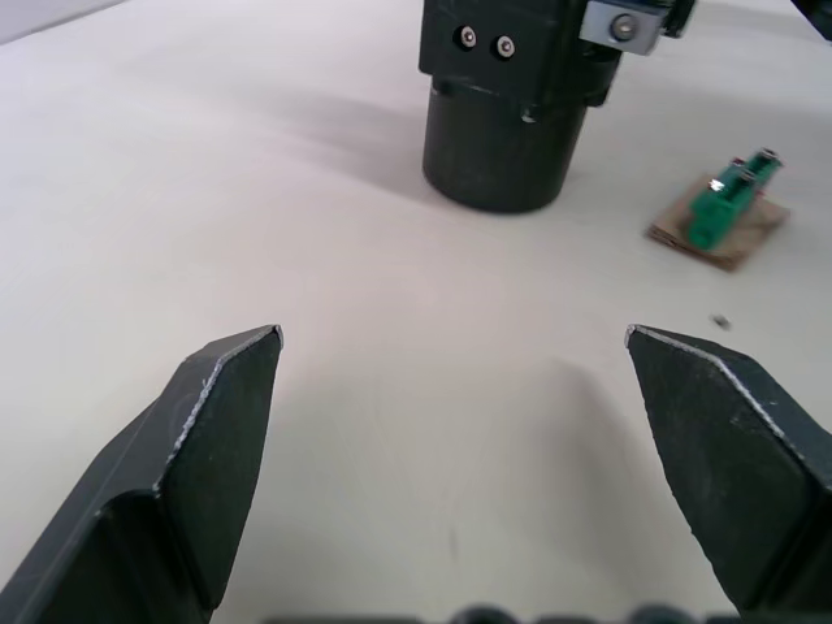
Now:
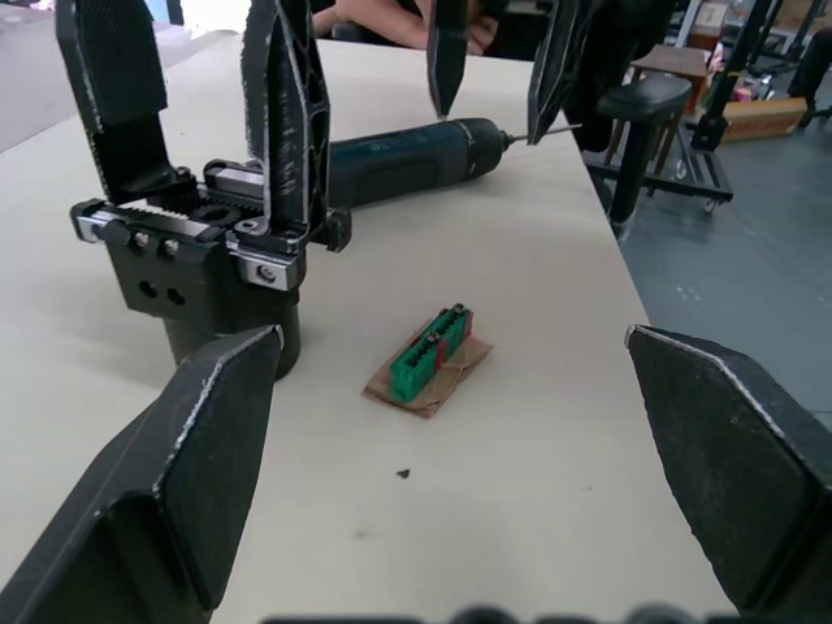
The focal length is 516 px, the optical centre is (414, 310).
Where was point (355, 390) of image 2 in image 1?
[636, 230]
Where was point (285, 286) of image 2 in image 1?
[640, 51]
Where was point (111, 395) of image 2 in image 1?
[359, 196]
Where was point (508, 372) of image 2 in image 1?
[816, 241]
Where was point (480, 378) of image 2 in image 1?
[782, 242]
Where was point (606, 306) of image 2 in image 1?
out of view
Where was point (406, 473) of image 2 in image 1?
[724, 323]
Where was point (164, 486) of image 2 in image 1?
on the gripper
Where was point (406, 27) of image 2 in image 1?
out of view
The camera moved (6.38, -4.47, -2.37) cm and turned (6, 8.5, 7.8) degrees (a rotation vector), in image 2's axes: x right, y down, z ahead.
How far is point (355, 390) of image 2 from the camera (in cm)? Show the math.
Match in image 1: (636, 230)
Lens distortion: small
Corrected for the turn = (636, 230) rotated by (-6, -8.5, -7.8) degrees = (540, 265)
Shift in x = 540 − 355 = 185 px
Pixels from centre = 540 − 414 = 126 px
Depth = (focal length × move right − pixels from centre × move ahead) ÷ shift = (516 × 6.38 − 126 × (-2.37)) ÷ 185 = (3292.08 − (-298.62)) ÷ 185 = 3590.7 ÷ 185 = 19.4 cm
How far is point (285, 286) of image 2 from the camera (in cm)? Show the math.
Match in image 1: (640, 51)
Lens distortion: small
Corrected for the turn = (640, 51) rotated by (-6, -8.5, -7.8) degrees = (516, 105)
Shift in x = 516 − 285 = 231 px
Pixels from centre = 516 − 414 = 102 px
Depth = (focal length × move right − pixels from centre × move ahead) ÷ shift = (516 × 6.38 − 102 × (-2.37)) ÷ 231 = (3292.08 − (-241.74)) ÷ 231 = 3533.82 ÷ 231 = 15.3 cm
